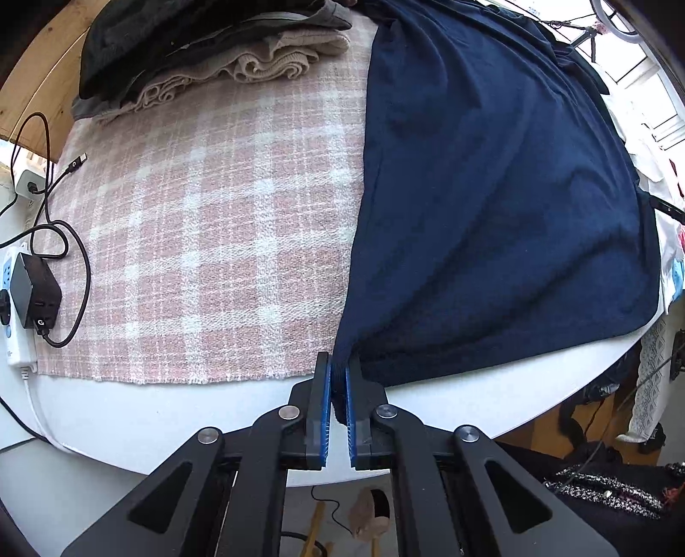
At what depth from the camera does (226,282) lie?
0.204 meters

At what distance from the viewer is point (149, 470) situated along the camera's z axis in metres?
0.171

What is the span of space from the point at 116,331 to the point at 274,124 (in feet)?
0.869

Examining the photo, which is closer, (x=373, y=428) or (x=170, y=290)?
(x=373, y=428)

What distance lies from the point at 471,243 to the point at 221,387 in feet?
0.791

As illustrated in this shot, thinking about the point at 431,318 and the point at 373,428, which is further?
the point at 431,318

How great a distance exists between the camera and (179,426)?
183mm

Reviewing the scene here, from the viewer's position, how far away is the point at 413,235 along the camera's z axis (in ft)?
0.628

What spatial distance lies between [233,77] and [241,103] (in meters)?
0.059

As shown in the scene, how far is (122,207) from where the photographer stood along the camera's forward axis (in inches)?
8.04

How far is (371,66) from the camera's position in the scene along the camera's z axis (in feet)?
0.768

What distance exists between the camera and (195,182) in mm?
212

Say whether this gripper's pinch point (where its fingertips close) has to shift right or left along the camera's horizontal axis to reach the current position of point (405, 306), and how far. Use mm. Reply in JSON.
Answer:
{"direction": "right", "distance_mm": 45}

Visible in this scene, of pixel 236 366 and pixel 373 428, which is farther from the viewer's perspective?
pixel 236 366

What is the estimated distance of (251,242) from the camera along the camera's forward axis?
210mm

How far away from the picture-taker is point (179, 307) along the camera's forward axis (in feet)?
0.650

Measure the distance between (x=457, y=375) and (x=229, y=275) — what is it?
0.206 m

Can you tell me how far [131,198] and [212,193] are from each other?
0.108 meters

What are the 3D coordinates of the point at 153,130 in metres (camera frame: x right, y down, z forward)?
(-0.227, -0.191, 0.216)

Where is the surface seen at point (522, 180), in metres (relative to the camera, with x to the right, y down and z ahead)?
(0.198, -0.115, 0.214)

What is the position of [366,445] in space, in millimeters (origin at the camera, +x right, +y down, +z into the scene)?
(8, 44, 64)

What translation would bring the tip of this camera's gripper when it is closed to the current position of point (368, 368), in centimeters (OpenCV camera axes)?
(2.1, 2.2, 4.6)

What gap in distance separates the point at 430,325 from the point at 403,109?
0.715 ft

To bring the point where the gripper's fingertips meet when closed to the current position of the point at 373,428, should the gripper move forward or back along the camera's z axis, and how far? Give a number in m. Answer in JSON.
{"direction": "back", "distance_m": 0.060}

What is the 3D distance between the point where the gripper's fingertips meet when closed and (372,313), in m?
0.047
